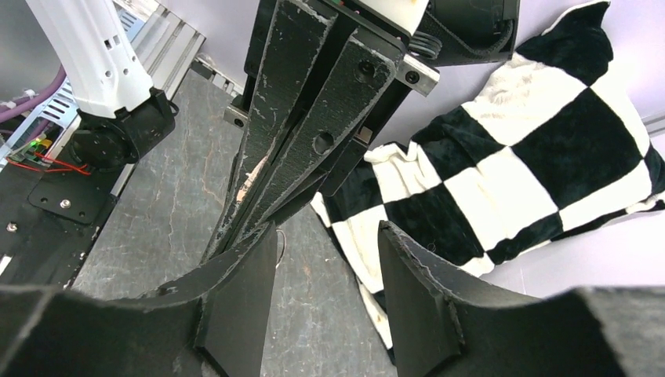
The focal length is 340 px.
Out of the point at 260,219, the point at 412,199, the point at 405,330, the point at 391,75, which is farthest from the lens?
the point at 412,199

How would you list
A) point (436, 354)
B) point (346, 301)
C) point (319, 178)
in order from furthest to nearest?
1. point (346, 301)
2. point (319, 178)
3. point (436, 354)

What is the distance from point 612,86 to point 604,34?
0.084 m

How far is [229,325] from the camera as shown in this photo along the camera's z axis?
8.1cm

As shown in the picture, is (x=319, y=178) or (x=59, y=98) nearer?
(x=319, y=178)

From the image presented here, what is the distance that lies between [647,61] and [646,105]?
0.110 meters

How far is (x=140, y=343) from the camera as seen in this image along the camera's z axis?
4.9cm

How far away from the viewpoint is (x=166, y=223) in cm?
49.0

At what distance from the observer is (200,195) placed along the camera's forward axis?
1.771 feet

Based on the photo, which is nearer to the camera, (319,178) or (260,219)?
(260,219)

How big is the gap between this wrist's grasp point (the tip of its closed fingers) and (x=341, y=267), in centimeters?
56.7

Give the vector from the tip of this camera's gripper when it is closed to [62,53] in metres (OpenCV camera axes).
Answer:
(-0.243, -0.141, 0.156)

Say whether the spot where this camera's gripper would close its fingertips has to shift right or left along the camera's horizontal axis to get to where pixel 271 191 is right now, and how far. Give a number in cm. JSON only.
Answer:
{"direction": "left", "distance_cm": 2.3}

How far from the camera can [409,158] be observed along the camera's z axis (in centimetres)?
65.0

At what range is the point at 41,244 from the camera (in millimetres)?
384

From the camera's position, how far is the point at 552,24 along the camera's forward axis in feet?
1.761

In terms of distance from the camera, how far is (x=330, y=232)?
705 mm

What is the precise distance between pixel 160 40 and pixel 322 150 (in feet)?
1.891

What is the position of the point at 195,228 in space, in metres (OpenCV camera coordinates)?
(-0.207, 0.059, 0.517)

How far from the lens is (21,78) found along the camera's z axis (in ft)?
1.394

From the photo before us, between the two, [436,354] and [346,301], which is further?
[346,301]

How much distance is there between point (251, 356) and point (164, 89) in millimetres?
560

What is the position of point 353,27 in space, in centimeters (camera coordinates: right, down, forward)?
(0.8, -6.1, 12.7)

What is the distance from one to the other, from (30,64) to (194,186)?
255 mm

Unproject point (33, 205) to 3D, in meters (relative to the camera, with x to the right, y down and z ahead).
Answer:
(-0.344, 0.018, 0.388)

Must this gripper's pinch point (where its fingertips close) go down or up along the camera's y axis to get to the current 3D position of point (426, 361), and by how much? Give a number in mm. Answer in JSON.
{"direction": "down", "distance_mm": 23}

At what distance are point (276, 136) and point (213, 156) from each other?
0.476 m
